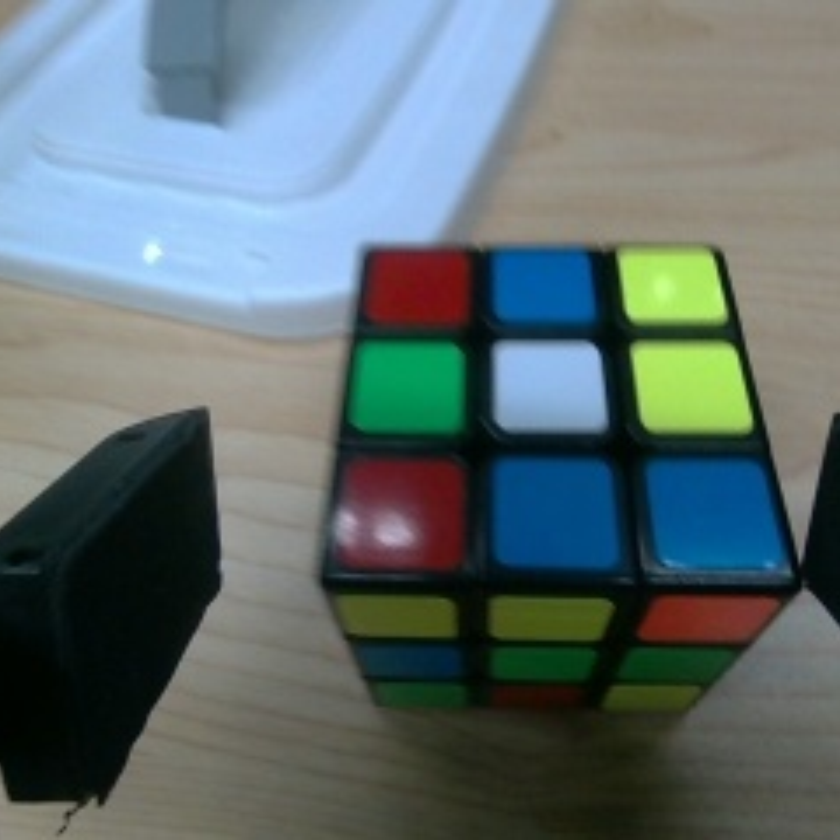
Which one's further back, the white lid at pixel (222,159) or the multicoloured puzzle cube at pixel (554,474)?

The white lid.

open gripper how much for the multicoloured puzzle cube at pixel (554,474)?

About 5.5 centimetres.

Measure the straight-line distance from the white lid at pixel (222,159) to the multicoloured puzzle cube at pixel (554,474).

About 15.4 centimetres.

